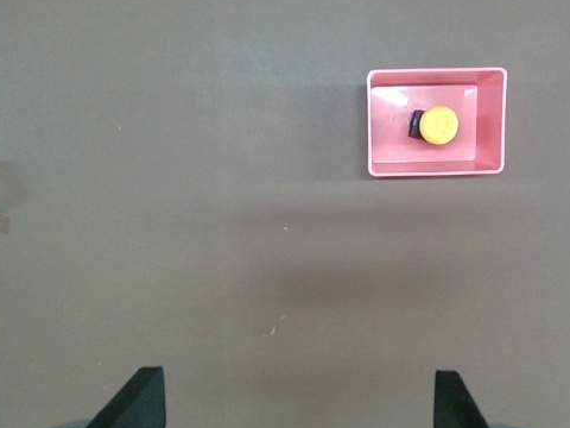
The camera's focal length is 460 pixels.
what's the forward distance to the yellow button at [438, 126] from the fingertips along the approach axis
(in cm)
Something like 31.8 centimeters.
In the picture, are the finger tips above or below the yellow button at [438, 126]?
In the picture, the finger tips are below the yellow button at [438, 126].
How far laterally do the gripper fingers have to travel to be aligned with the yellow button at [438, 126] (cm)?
That's 12.0 centimeters right.
